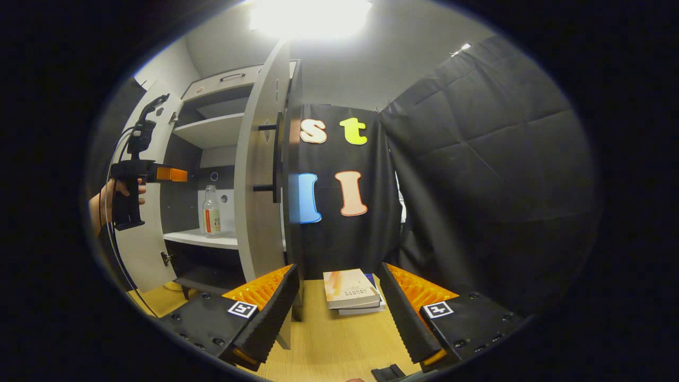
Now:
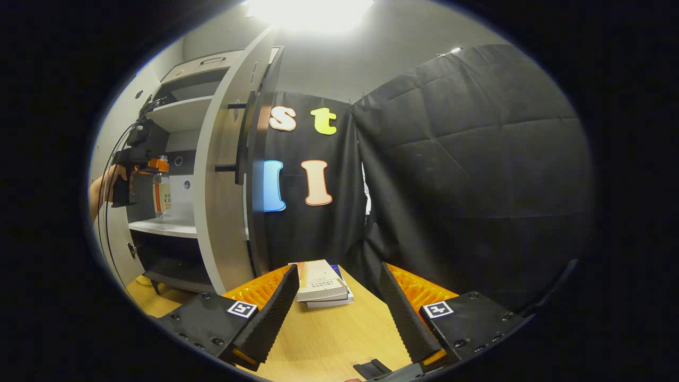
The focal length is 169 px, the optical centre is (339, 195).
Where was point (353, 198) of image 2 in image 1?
[388, 206]
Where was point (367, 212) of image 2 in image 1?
[402, 220]
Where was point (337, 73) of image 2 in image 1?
[360, 82]
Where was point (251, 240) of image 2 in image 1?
[288, 251]
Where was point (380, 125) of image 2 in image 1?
[410, 132]
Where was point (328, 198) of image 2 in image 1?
[363, 208]
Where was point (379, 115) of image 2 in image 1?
[407, 122]
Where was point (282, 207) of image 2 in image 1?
[318, 218]
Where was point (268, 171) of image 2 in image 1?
[303, 184]
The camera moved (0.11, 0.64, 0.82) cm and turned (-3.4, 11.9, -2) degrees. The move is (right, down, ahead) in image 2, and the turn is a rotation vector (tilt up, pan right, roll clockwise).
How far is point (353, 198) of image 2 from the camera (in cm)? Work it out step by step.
Same point in image 1: (388, 206)
Lens distortion: small
With the camera's turn undone = (388, 206) rotated by (3.4, -11.9, 2) degrees = (351, 197)
Parallax in x = 351 − 353 = -2 px, too small to triangulate
Depth by eye ≈ 103.8 cm
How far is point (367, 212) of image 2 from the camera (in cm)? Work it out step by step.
Same point in image 1: (402, 220)
Lens distortion: small
With the camera's turn undone = (402, 220) rotated by (3.4, -11.9, 2) degrees = (363, 210)
Parallax in x = 363 − 367 = -4 px, too small to triangulate
Depth by eye ≈ 107.3 cm
